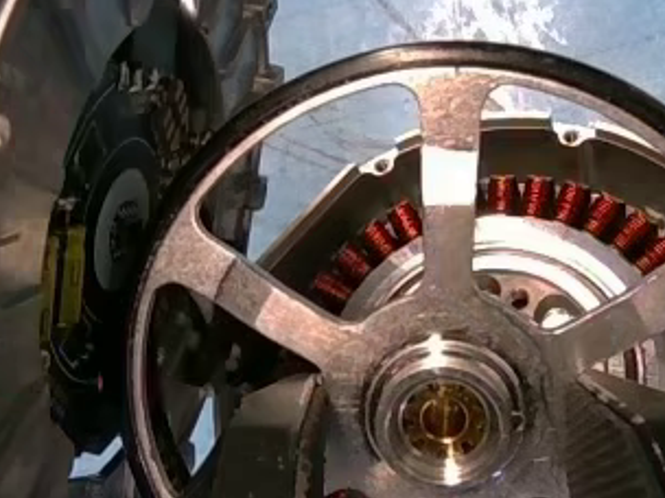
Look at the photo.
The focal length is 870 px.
What is the distance between the camera and the spot at pixel (552, 475), in centimetres? A rough figure will do.
11 centimetres
How far does the camera sit from the spot at pixel (565, 335), in centimetres? A rough figure will do.
10 centimetres
Tell me the distance from the viewpoint to the spot at pixel (298, 427). Answer in centimetres. A rough figure will do.
8 centimetres
